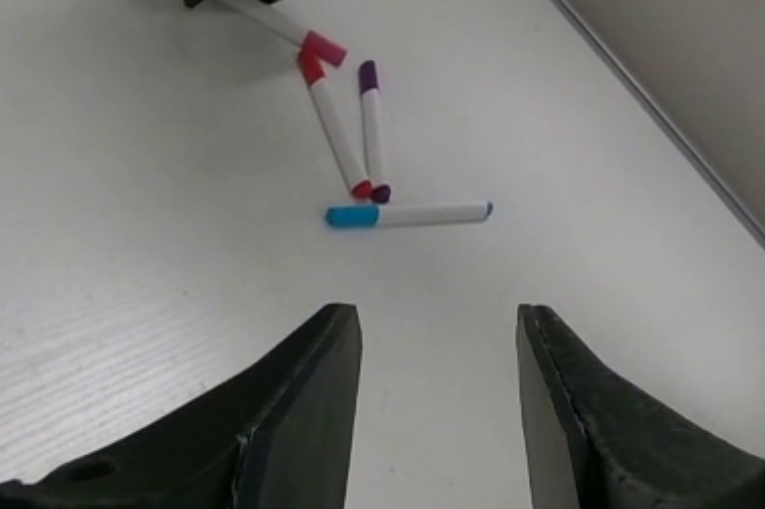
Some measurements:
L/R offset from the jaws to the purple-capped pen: 2.4 inches left
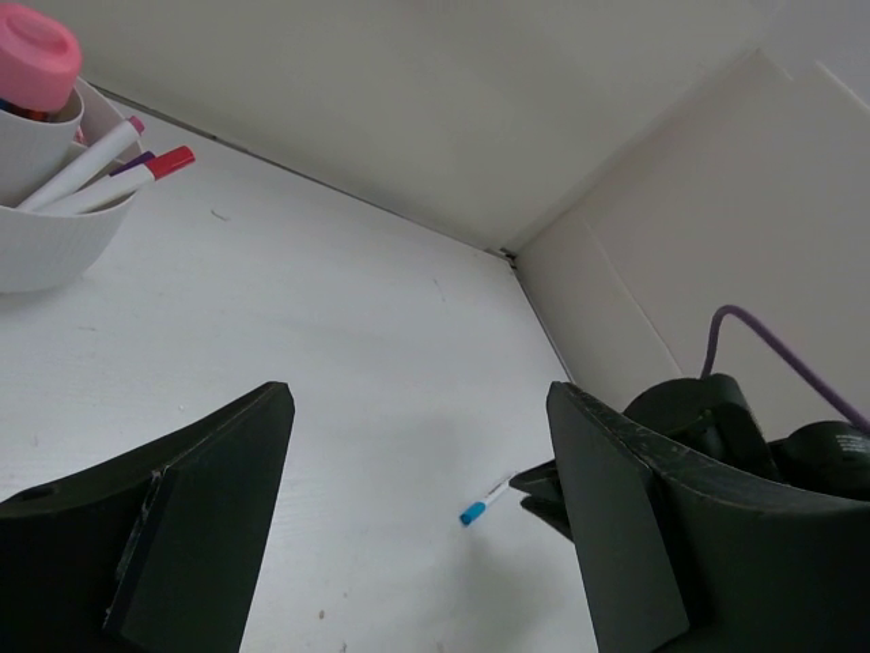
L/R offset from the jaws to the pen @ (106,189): 7.8 inches left
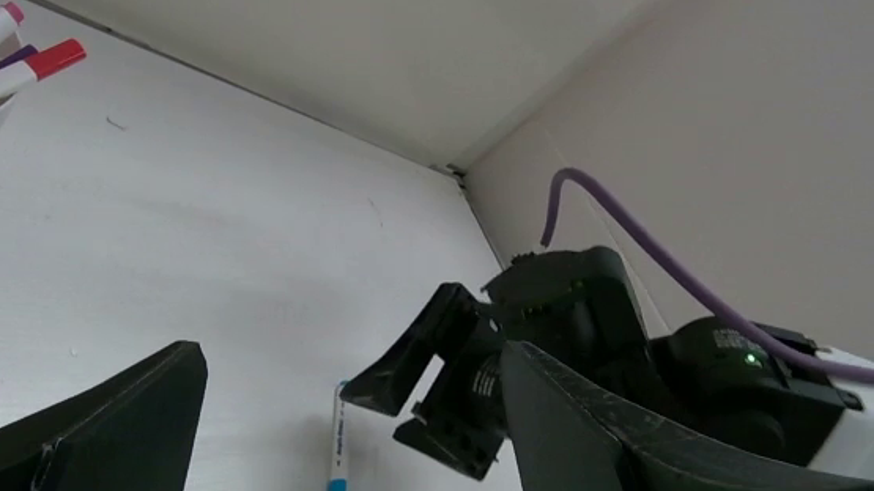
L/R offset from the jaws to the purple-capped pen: 7.0 inches left
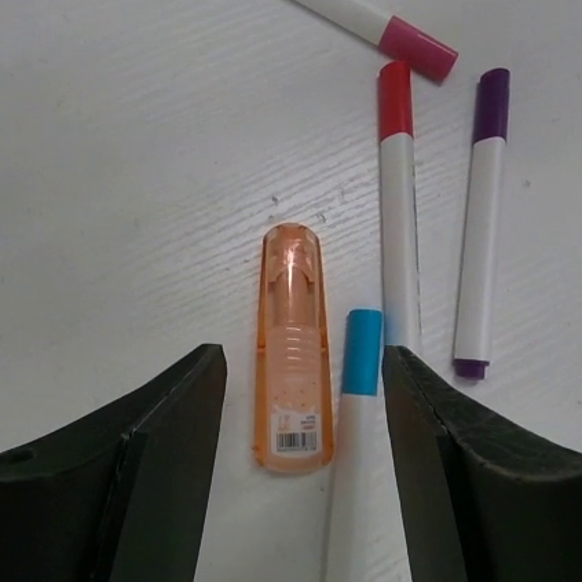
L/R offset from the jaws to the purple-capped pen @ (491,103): 2.9 inches right
